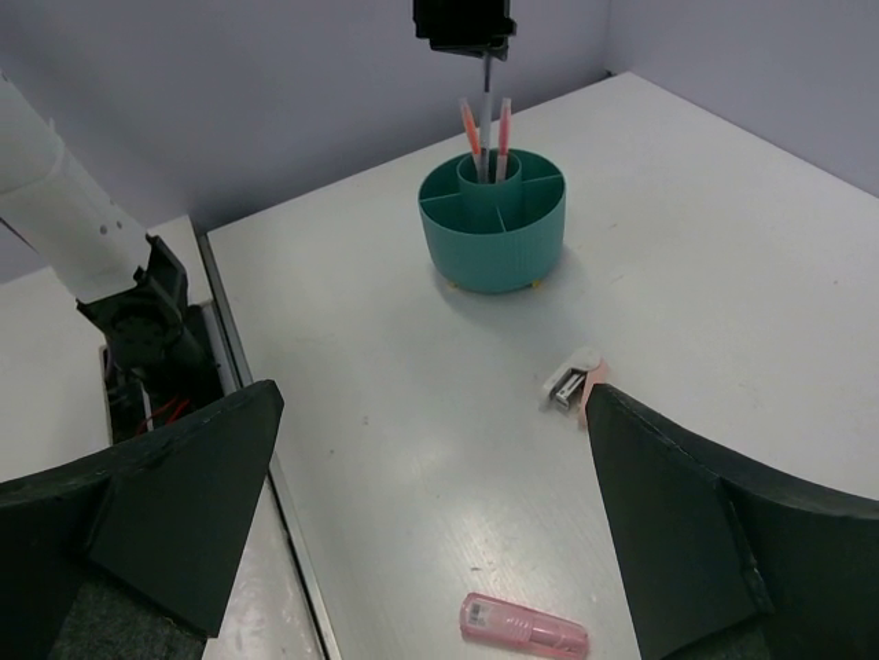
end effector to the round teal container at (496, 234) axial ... 338 millimetres.
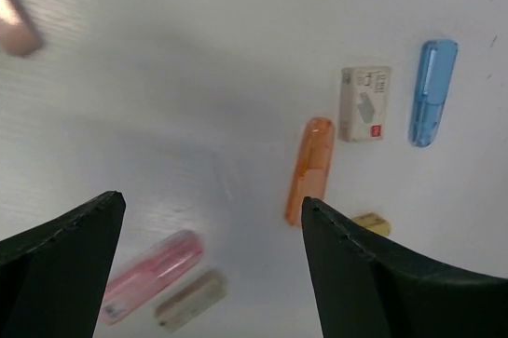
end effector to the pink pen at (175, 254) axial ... 33 millimetres.
